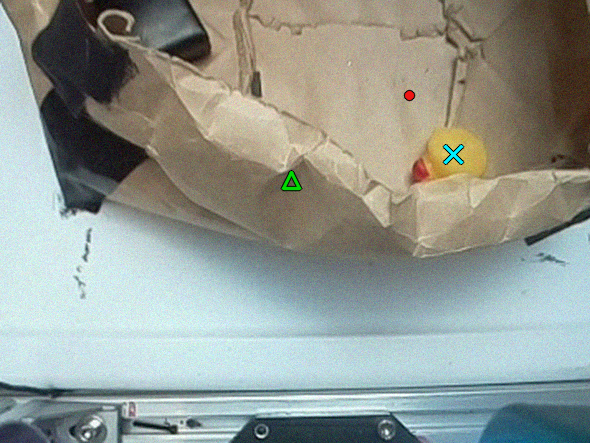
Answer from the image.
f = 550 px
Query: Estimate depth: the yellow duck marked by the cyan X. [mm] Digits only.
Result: 283
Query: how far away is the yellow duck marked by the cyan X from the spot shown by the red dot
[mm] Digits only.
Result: 40
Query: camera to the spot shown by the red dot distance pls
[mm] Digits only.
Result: 295
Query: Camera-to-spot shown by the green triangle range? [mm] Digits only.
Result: 183
